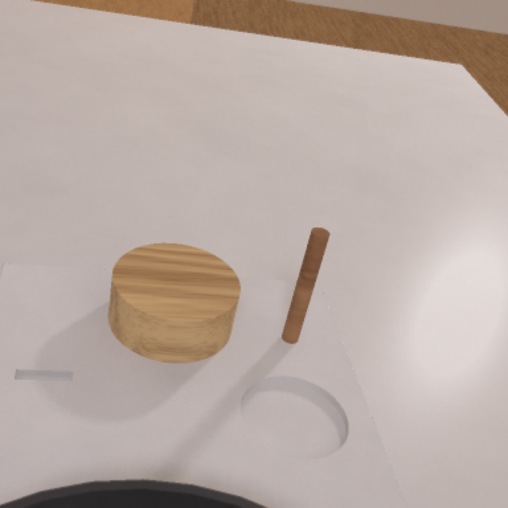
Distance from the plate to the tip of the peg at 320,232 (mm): 53
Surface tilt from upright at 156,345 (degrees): 0
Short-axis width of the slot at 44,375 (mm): 5
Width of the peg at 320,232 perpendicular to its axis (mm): 7
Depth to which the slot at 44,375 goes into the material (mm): 3
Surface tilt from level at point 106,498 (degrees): 74
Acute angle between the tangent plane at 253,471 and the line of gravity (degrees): 90
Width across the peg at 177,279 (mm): 52
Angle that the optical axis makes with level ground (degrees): 33
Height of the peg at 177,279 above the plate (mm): 21
